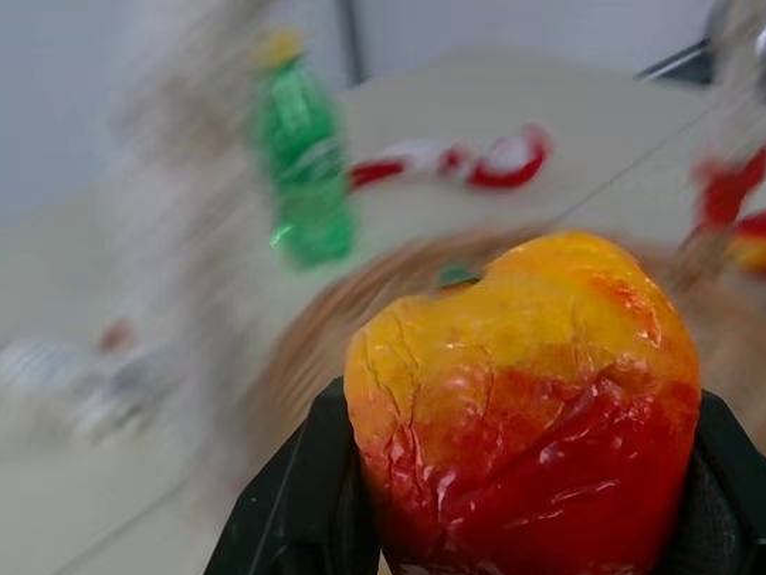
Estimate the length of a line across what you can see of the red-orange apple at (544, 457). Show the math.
True span ≈ 4.0 cm
Edge pixels: (362, 457), (688, 457)
Span in pixels = 688 − 362 = 326 px
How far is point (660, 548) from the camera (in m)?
0.071
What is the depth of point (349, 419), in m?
0.074
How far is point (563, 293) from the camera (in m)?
0.071
